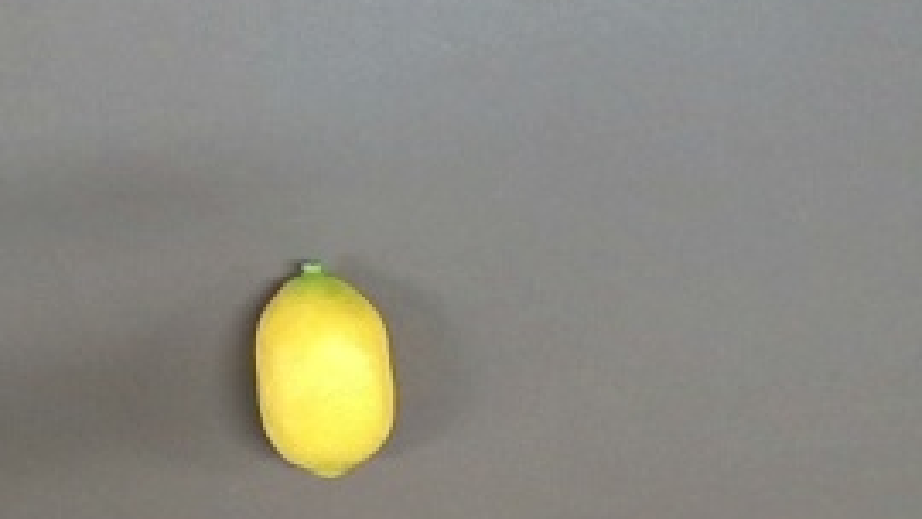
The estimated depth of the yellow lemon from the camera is 0.56 meters.
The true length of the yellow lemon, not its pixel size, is 0.09 meters.
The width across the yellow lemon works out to 0.06 meters.
